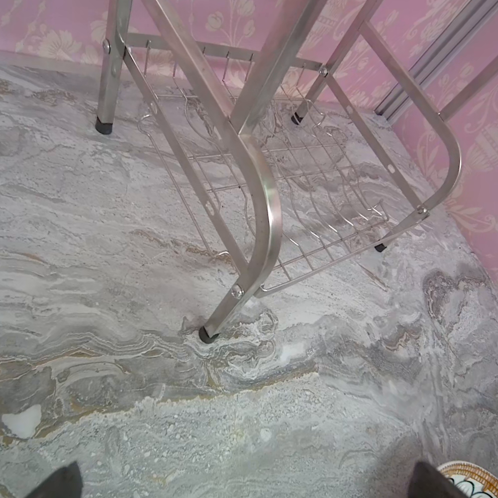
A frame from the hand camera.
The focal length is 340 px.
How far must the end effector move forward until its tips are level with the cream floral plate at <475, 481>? Approx. 0.154 m
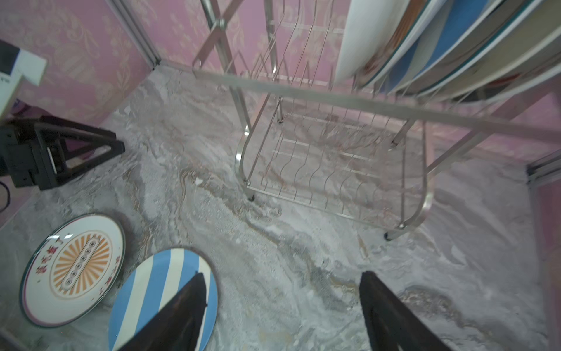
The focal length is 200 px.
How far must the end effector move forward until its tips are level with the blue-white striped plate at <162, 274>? Approx. 0.211 m
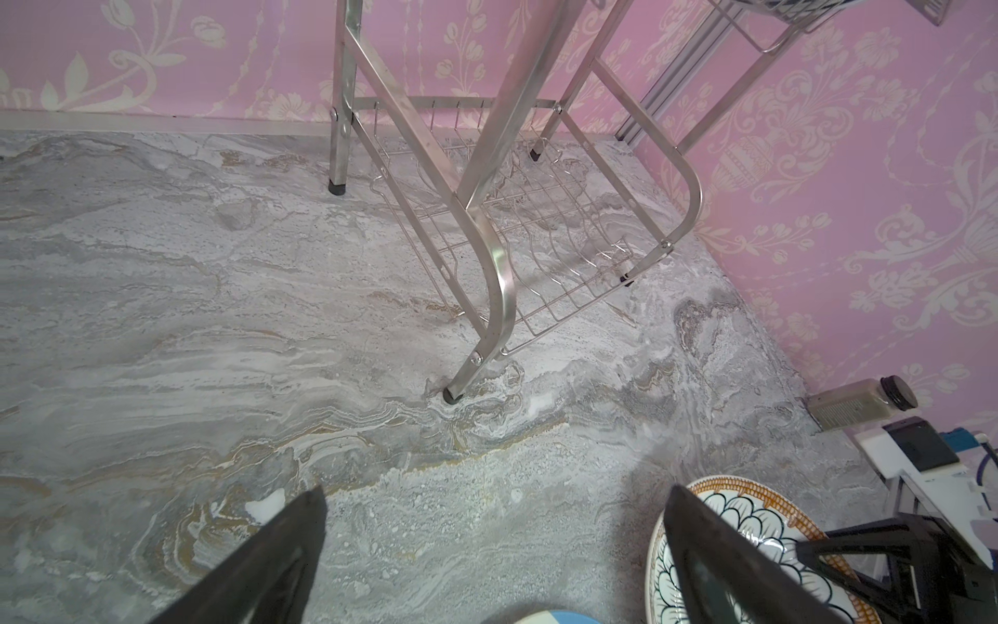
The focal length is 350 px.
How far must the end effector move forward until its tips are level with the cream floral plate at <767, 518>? Approx. 0.145 m
